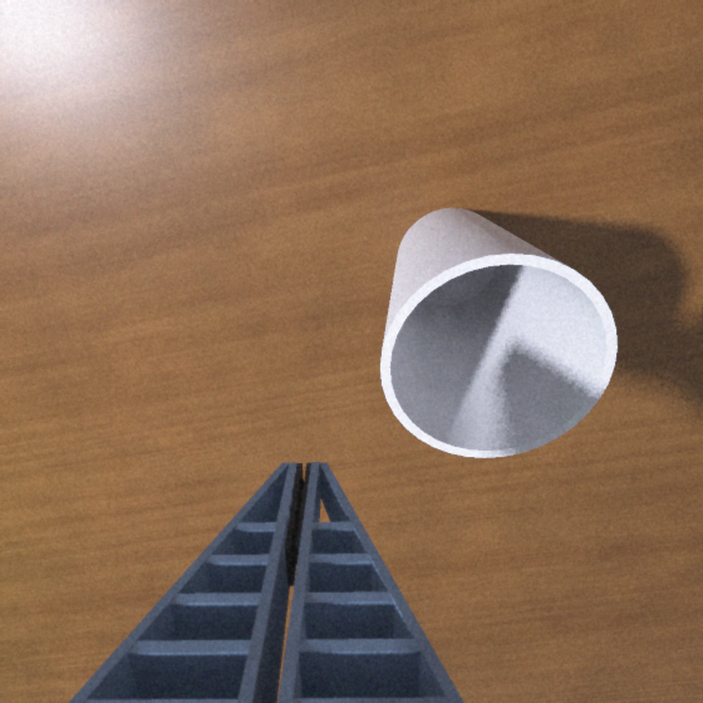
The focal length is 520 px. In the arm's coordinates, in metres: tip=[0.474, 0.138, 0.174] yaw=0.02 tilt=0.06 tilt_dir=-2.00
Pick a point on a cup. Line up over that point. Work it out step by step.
Cup: pixel (491, 339)
Where the gripper would land: (338, 260)
Error right in the image: about 0.067 m
Error up in the image: about -0.022 m
Image right, in the arm's axes = (cos(yaw), sin(yaw)) = (cos(0.02), sin(0.02)) = (1.000, 0.020)
Image up, in the arm's axes = (-sin(yaw), cos(yaw)) = (-0.020, 1.000)
Move = error right * image right + error up * image up = 0.067 * (1.000, 0.020) + (-0.022) * (-0.020, 1.000) = (0.067, -0.021) m
New position = tip + move = (0.474, 0.138) + (0.067, -0.021) = (0.541, 0.117) m
Length of the move = sqrt(0.067^2 + (-0.021)^2) = 0.070 m
Lined up already (within 0.02 m)? 0.070 >= 0.02, so no
